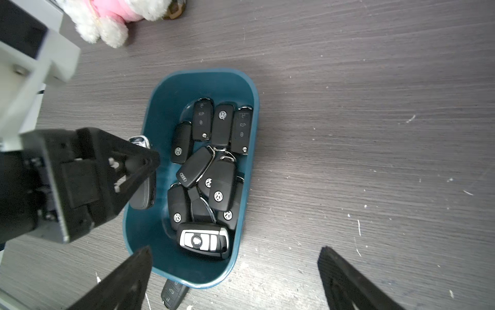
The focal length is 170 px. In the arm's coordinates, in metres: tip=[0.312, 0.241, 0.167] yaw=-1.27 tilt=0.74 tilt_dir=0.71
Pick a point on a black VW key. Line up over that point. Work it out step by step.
Black VW key: at (243, 115)
Where the gripper would land: (280, 218)
Error right in the picture ≈ -0.044 m
Error up in the picture ≈ 0.135 m
Picture right, in the arm's axes = (cos(yaw), sin(yaw)) = (cos(-1.27), sin(-1.27)) = (0.296, -0.955)
Picture up, in the arm's axes = (-sin(yaw), cos(yaw)) = (0.955, 0.296)
Move = error right × picture right + error up × picture up = -0.044 × (0.296, -0.955) + 0.135 × (0.955, 0.296) = (0.116, 0.082) m
New position = tip + move = (0.312, 0.241) + (0.116, 0.082) = (0.428, 0.323) m
Length of the move = √(0.116² + 0.082²) = 0.142 m
Lined up before the move (within 0.02 m)? 0.142 ≥ 0.02, so no
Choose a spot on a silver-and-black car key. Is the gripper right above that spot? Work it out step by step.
Silver-and-black car key: at (178, 197)
Where the gripper would land: (280, 218)
Error right in the picture ≈ -0.148 m
Error up in the picture ≈ 0.025 m
Picture right, in the arm's axes = (cos(yaw), sin(yaw)) = (cos(-1.27), sin(-1.27)) = (0.296, -0.955)
Picture up, in the arm's axes = (-sin(yaw), cos(yaw)) = (0.955, 0.296)
Move = error right × picture right + error up × picture up = -0.148 × (0.296, -0.955) + 0.025 × (0.955, 0.296) = (-0.020, 0.149) m
New position = tip + move = (0.312, 0.241) + (-0.020, 0.149) = (0.292, 0.390) m
Length of the move = √((-0.020)² + 0.149²) = 0.150 m
Lined up (within 0.02 m)? 0.150 ≥ 0.02, so no
